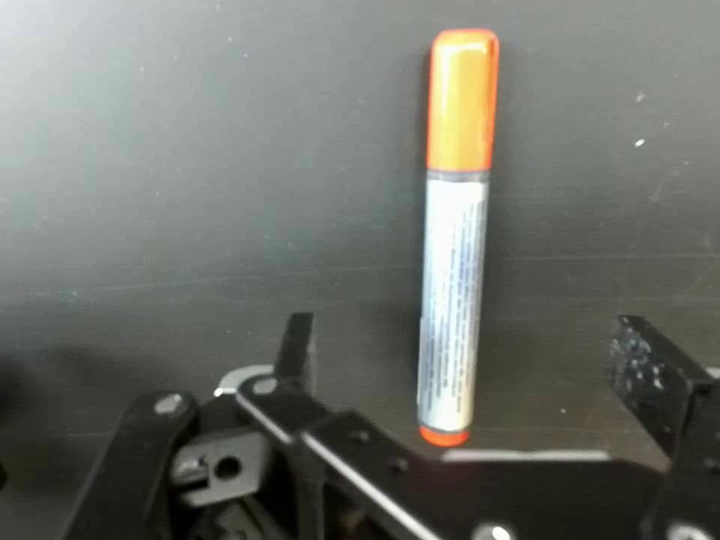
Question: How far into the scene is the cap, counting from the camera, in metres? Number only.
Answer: 0.150

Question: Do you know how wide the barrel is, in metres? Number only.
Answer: 0.018

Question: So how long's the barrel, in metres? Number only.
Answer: 0.133

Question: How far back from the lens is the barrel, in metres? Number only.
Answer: 0.170

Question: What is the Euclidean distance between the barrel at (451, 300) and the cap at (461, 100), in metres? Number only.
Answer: 0.059

